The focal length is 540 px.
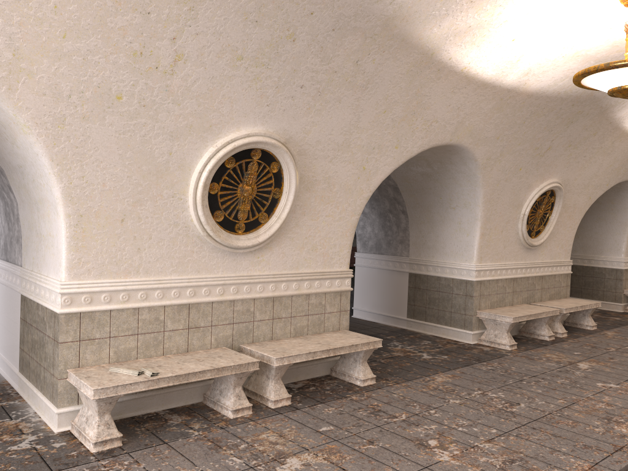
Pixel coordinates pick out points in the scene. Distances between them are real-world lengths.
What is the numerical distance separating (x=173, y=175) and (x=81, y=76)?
1160 millimetres

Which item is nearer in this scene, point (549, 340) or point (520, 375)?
point (520, 375)

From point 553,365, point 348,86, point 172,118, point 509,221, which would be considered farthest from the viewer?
point 509,221

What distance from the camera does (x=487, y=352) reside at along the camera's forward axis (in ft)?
25.8

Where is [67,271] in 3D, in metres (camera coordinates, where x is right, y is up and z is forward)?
(-2.02, -0.30, 4.44)

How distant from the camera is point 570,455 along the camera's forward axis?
438cm

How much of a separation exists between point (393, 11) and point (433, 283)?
516 cm

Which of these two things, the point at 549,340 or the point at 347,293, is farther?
the point at 549,340

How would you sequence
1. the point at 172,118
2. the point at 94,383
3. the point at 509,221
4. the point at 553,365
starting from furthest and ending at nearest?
the point at 509,221, the point at 553,365, the point at 172,118, the point at 94,383

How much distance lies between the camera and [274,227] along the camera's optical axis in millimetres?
5632

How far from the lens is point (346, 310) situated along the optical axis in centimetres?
656

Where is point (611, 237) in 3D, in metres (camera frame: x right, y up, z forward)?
(6.83, -0.05, 12.47)

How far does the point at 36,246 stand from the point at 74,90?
5.62ft

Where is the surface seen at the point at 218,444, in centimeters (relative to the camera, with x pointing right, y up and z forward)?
(-76, -166, 431)

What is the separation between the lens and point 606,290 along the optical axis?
12.6 m

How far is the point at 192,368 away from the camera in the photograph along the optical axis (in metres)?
4.63

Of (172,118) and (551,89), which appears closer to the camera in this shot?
(172,118)

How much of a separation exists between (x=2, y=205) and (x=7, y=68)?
2672 millimetres

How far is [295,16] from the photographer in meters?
4.43

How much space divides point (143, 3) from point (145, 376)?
2817 millimetres

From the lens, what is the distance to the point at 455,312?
8615 millimetres

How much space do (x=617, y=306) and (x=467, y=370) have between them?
744 cm

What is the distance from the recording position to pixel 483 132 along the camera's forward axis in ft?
23.3
